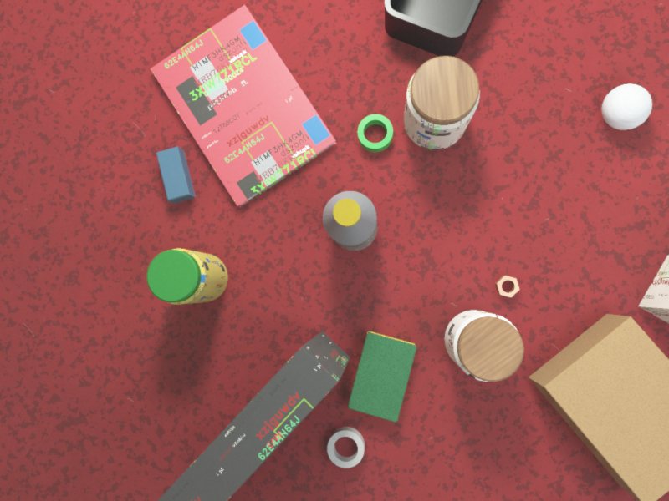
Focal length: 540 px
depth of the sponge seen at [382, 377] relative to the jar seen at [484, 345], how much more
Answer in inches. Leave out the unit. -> 3.8
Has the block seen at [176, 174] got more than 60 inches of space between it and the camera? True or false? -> False.
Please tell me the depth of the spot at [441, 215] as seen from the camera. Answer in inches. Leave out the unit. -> 28.6
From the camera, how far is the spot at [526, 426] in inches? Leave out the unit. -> 27.5
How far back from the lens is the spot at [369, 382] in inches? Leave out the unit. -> 27.4
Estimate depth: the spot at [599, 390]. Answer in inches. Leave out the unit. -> 24.7
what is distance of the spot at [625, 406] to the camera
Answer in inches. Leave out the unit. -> 24.5
